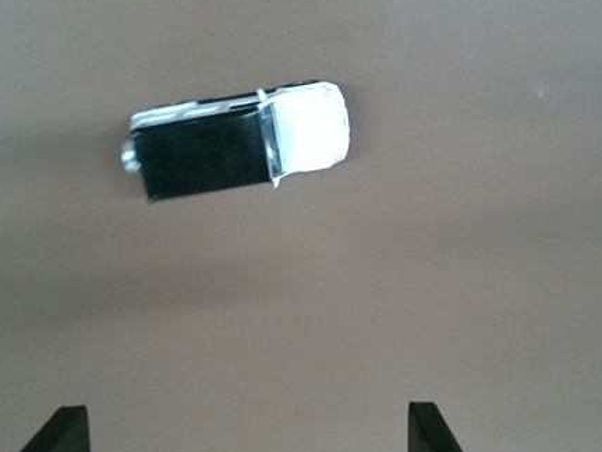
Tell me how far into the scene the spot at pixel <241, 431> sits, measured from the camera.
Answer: 41.3 centimeters
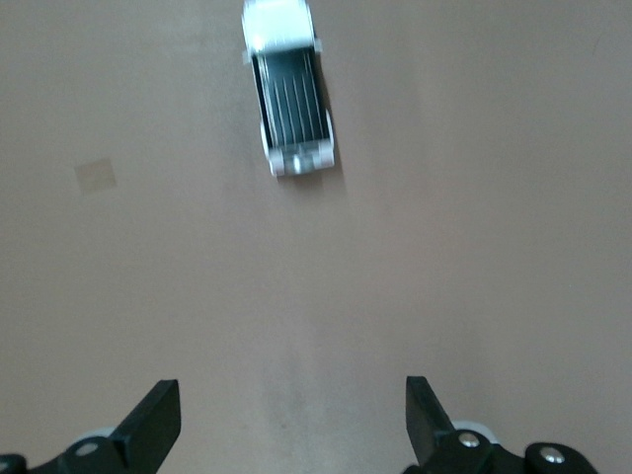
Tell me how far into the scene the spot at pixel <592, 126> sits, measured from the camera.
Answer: 31.1 centimeters
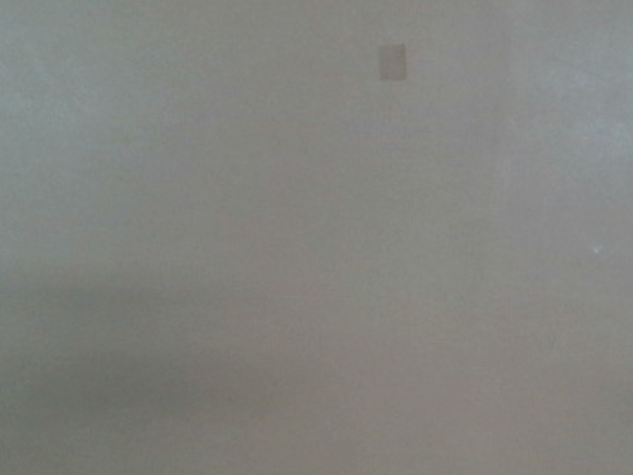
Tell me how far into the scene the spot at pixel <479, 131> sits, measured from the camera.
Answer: 57.3 centimeters
